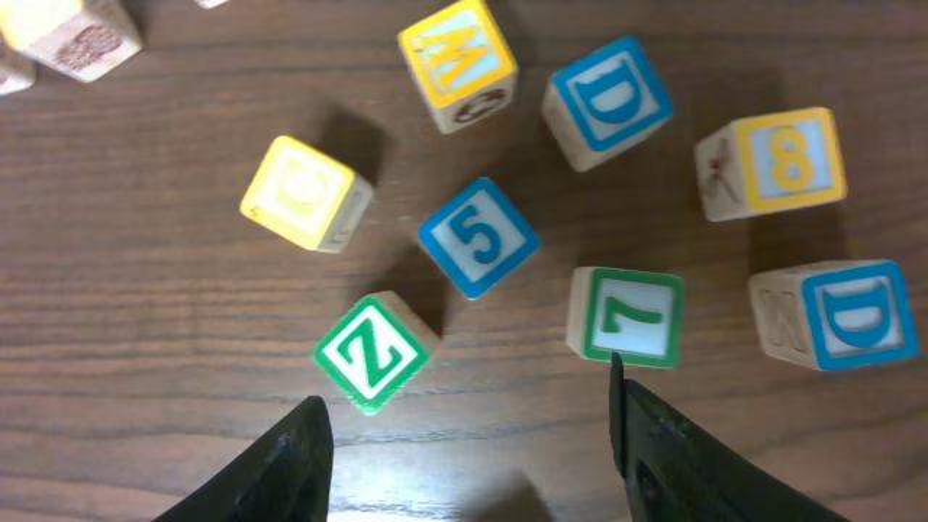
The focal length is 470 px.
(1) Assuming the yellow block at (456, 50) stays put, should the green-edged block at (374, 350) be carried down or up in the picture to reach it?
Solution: Up.
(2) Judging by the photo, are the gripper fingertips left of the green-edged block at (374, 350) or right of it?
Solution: Right.
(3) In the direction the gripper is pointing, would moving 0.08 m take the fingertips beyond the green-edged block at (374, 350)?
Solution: Yes.
